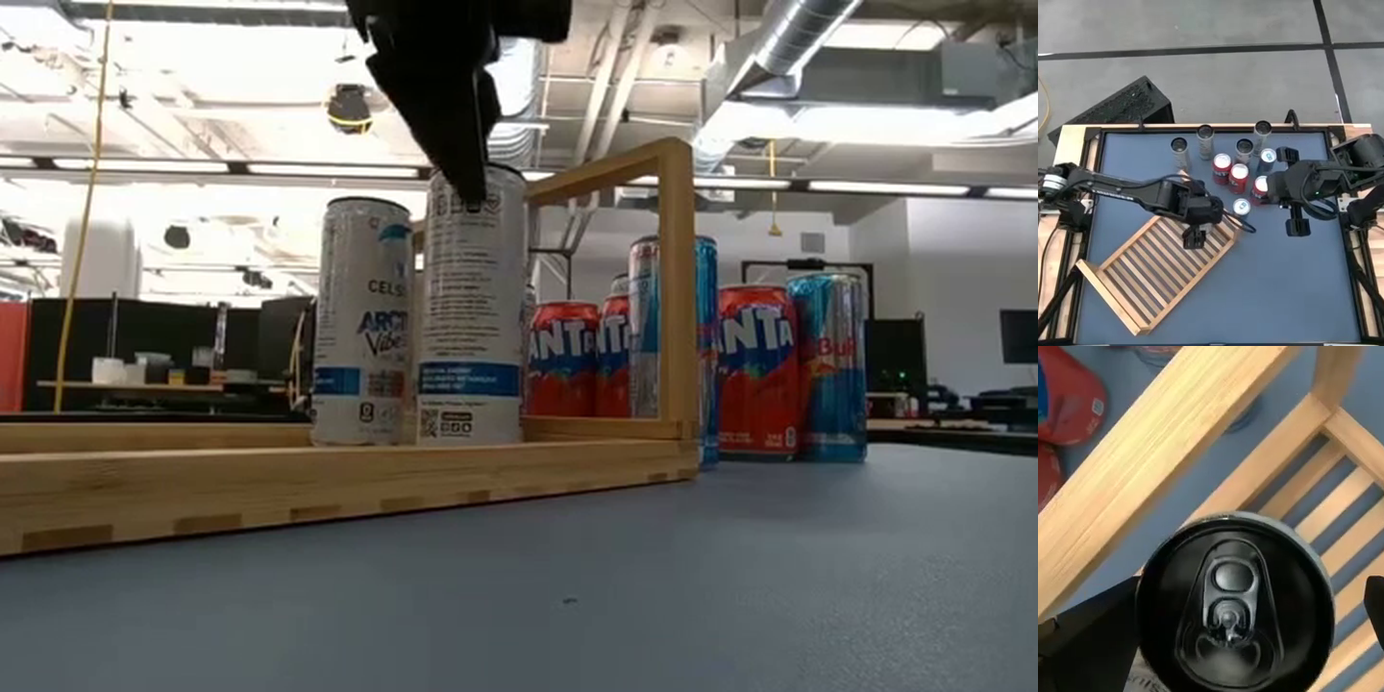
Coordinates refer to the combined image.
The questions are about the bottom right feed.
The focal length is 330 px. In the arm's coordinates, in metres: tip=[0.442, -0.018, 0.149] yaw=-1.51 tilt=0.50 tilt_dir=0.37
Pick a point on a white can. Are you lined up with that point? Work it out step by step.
White can: at (1234, 614)
Going straight down, the gripper lands at: (1256, 591)
Gap right in the picture ~ -0.004 m
Gap up in the picture ~ -0.005 m
Picture right, in the arm's axes = (cos(yaw), sin(yaw)) = (cos(-1.51), sin(-1.51)) = (0.061, -0.998)
Picture up, in the arm's axes = (-sin(yaw), cos(yaw)) = (0.998, 0.061)
Move = gap right * picture right + gap up * picture up = -0.004 * (0.061, -0.998) + (-0.005) * (0.998, 0.061) = (-0.005, 0.004) m
Goal = tip + move = (0.442, -0.018) + (-0.005, 0.004) = (0.437, -0.014) m
Length of the move = sqrt((-0.005)**2 + 0.004**2) = 0.006 m
Lined up (within 0.02 m)? 0.006 < 0.02, so yes
